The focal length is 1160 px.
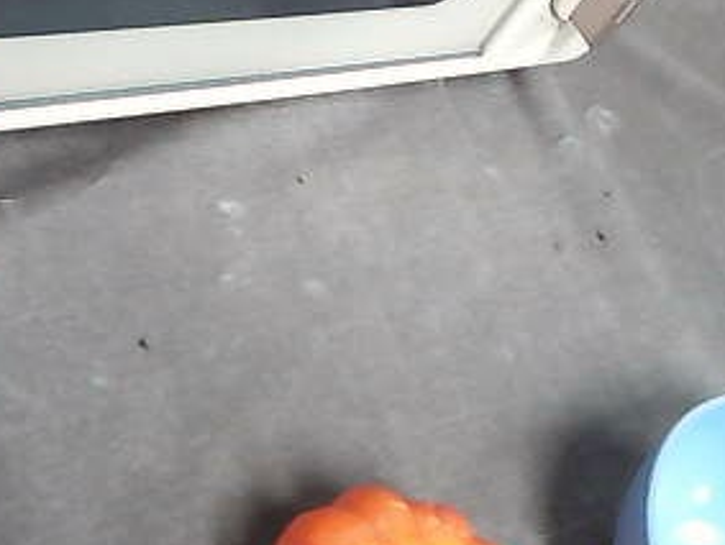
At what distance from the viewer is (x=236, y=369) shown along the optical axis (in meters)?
0.403

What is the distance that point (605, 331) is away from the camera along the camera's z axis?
1.603 ft

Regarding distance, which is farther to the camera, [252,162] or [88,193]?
[252,162]

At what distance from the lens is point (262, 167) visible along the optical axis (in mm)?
454

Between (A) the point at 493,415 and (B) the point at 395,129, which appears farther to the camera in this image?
(B) the point at 395,129

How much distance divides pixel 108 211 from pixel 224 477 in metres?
0.105

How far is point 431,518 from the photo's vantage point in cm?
35.5

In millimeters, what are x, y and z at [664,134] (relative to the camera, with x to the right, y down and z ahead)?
(147, -67, 571)

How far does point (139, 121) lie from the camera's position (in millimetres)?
439

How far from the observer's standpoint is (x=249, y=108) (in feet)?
1.528

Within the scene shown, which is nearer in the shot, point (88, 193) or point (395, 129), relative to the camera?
point (88, 193)

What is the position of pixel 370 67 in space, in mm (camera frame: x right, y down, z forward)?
(3, -80, 459)

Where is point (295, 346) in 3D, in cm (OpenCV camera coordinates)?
(-2.4, 2.7, 41.8)

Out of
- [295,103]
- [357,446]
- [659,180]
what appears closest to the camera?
[357,446]

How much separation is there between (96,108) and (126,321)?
0.074m

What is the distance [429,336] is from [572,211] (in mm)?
109

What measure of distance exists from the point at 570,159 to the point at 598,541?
0.181m

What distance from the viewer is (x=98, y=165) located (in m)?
0.421

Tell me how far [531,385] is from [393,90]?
0.468 feet

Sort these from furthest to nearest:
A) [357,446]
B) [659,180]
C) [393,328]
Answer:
1. [659,180]
2. [393,328]
3. [357,446]

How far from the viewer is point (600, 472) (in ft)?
1.479

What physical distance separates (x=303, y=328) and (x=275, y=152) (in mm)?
79

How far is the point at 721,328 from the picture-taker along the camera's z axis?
51.9 centimetres
